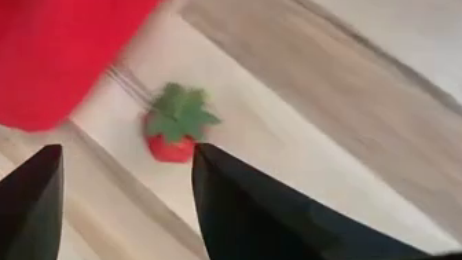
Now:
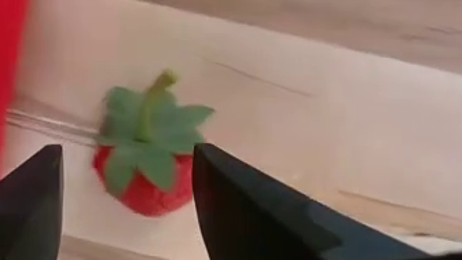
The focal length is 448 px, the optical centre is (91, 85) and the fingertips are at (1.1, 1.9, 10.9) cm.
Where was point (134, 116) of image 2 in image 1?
[173, 101]
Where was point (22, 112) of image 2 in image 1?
[116, 70]
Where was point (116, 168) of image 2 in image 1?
[151, 125]
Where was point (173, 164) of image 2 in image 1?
[183, 139]
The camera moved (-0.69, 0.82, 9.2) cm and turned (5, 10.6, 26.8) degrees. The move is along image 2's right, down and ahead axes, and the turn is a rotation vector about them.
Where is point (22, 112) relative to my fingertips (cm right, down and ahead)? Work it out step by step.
Same point in image 1: (116, 70)
Lens distortion: small
Corrected for the turn = (116, 70) rotated by (-5, -10.6, -26.8) degrees = (35, 117)
Disparity in x = 35 − 22 = 13 px
Pixels from centre = 35 − 91 = -56 px
Depth = (focal length × move right − pixels from centre × move ahead) / disparity = (448 × (-0.69) − (-56) × 9.2) / 13 = (-309.12 − (-515.2)) / 13 = 206.08 / 13 = 15.9 cm
Right of the camera = (x − centre x) × depth / focal length = (22 − 91) × 15.9 / 448 = -2.4 cm
Down from the camera = (y − centre y) × depth / focal length = (112 − 85) × 15.9 / 448 = 1.0 cm
From the fingertips = (right, down, depth) − fingertips = (-2.4, 1.0, 15.9) − (1.1, 1.9, 10.9) = (-3.5, -0.9, 5.0) cm
Would the fingertips close on that exact spot? no
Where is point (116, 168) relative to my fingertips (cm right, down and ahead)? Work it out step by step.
Same point in image 1: (151, 125)
Lens distortion: small
Corrected for the turn = (151, 125) rotated by (-5, -10.6, -26.8) degrees = (91, 150)
Disparity in x = 91 − 116 = -25 px
Pixels from centre = 91 − 91 = 0 px
Depth = (focal length × move right − pixels from centre × move ahead) / disparity = (448 × (-0.69) − 0 × 9.2) / (-25) = (-309.12 − 0) / (-25) = -309.12 / (-25) = 12.4 cm
Right of the camera = (x − centre x) × depth / focal length = (116 − 91) × 12.4 / 448 = 0.7 cm
Down from the camera = (y − centre y) × depth / focal length = (168 − 85) × 12.4 / 448 = 2.3 cm
From the fingertips = (right, down, depth) − fingertips = (0.7, 2.3, 12.4) − (1.1, 1.9, 10.9) = (-0.4, 0.4, 1.5) cm
Would the fingertips close on that exact spot? maybe
